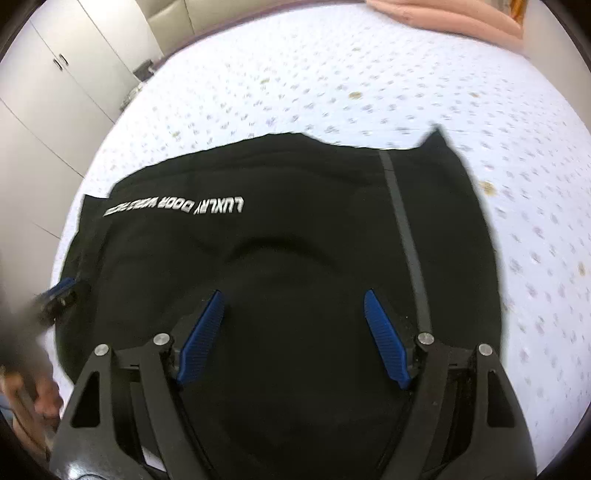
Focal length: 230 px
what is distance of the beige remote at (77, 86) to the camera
not visible
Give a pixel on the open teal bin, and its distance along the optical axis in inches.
not visible
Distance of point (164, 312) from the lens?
about 4.9 inches
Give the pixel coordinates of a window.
not found
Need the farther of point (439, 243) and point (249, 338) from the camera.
point (439, 243)
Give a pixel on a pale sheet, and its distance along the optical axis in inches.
(406, 74), 11.3 inches
